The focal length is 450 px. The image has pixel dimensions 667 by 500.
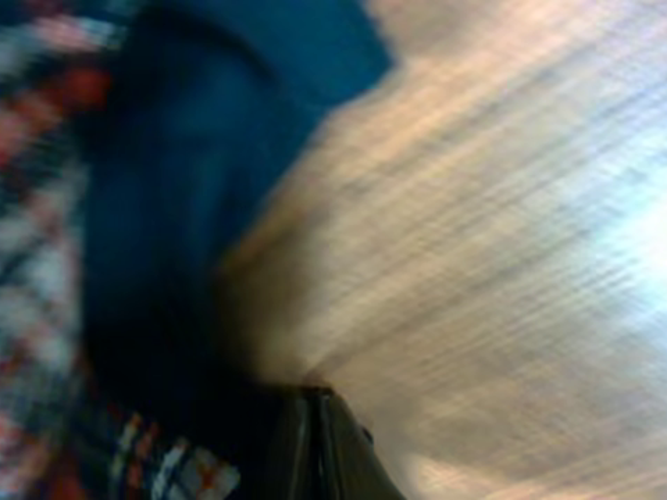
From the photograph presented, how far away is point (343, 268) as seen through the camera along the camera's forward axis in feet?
0.28

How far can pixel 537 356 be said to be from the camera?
0.09m

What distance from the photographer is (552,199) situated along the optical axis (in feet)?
0.26

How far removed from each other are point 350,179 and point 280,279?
0.02 metres

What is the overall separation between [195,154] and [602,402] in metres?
0.09

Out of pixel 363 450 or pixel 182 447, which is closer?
pixel 363 450

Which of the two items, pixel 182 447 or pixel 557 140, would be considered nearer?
pixel 557 140

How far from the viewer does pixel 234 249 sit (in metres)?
0.09

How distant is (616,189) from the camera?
0.253 feet

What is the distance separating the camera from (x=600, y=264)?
0.267 ft

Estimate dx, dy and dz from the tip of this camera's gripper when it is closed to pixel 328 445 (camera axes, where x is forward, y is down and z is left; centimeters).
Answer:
(-2.6, -0.5, -0.1)

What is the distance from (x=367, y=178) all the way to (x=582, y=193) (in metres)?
0.04

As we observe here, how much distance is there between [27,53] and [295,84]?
0.05 metres

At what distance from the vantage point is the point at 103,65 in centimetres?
7.9

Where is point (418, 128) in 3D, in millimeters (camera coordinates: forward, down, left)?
(77, -21, -15)

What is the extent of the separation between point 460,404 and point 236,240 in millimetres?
56

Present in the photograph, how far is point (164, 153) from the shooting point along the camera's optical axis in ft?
0.27

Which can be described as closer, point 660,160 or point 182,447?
point 660,160

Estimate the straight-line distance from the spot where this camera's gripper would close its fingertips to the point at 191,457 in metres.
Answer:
0.03

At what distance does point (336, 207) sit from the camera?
83 mm

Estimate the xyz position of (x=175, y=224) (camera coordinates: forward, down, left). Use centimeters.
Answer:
(8.5, -0.5, 3.0)

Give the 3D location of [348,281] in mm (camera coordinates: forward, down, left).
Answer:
(87, 6, -3)

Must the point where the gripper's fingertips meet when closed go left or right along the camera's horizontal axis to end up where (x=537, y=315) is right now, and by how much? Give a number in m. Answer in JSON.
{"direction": "right", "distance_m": 0.040}

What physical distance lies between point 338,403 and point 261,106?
56mm
